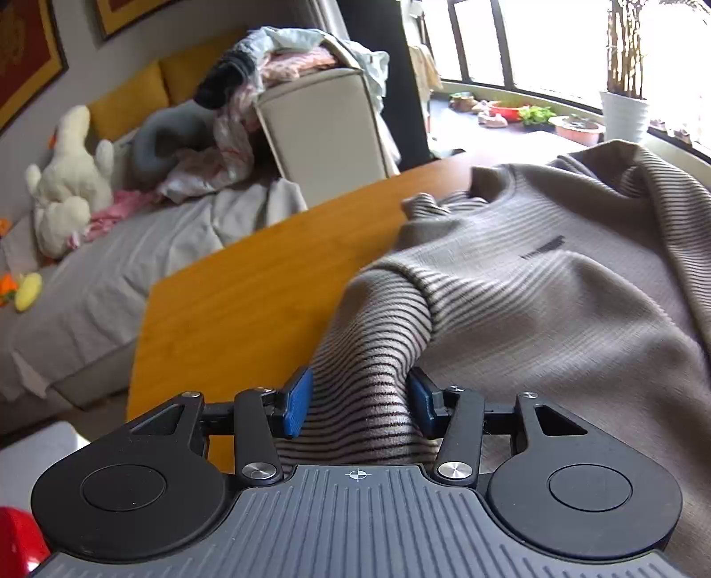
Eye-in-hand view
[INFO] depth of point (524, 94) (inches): 80.4
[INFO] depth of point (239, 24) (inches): 39.3
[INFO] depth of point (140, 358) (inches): 9.7
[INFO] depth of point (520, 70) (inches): 80.7
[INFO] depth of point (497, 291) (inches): 5.6
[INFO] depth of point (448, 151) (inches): 61.4
